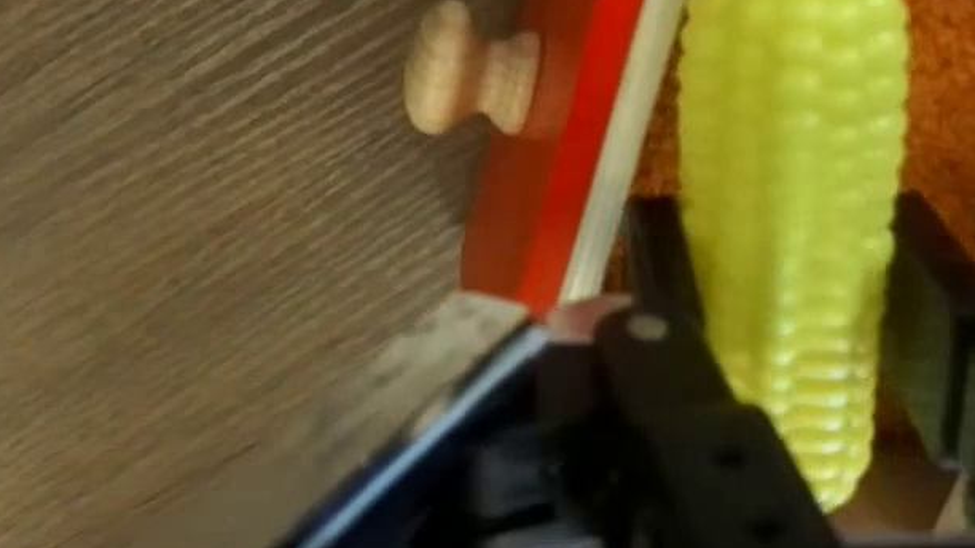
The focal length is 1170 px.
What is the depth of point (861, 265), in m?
0.153
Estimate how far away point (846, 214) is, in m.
0.150
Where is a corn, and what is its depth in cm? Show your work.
Pixel: (794, 8)
Edge pixels: (681, 199), (894, 199)
Size in pixels = 894 − 681 = 213 px
True size ≈ 2.8 cm
Distance = focal length × true size ÷ size in pixels = 1170 × 2.8 ÷ 213 = 15.4 cm
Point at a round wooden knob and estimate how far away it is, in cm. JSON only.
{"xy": [469, 77], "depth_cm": 22.8}
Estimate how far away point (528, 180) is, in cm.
19.1
